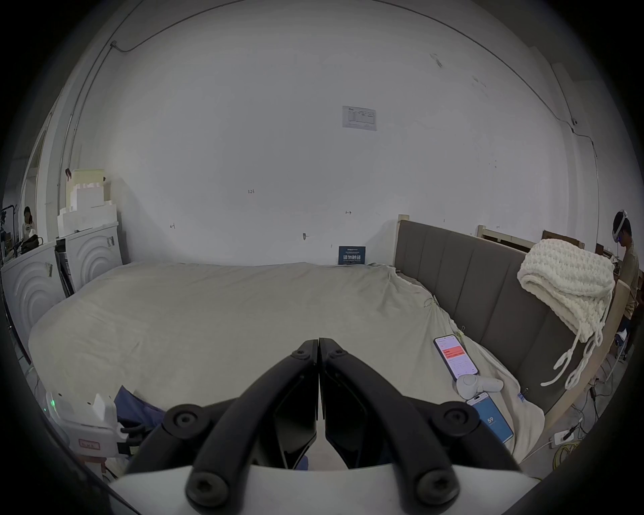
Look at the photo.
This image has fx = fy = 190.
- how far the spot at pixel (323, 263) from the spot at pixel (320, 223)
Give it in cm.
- About 26.1 centimetres
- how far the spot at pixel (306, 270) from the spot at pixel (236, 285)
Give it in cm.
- About 39.6 centimetres
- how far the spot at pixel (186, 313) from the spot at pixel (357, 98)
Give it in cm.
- About 149.4 centimetres
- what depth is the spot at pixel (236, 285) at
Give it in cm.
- About 83.8 centimetres
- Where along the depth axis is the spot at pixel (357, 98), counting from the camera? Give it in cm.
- About 95.0 centimetres
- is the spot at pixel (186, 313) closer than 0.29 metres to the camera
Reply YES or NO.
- NO
